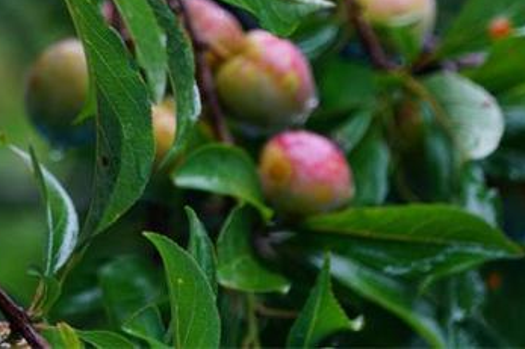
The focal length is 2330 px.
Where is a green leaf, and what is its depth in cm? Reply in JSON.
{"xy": [410, 239], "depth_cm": 81.5}
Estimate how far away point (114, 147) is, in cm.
71.4
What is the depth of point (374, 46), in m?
0.914
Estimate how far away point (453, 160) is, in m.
0.867
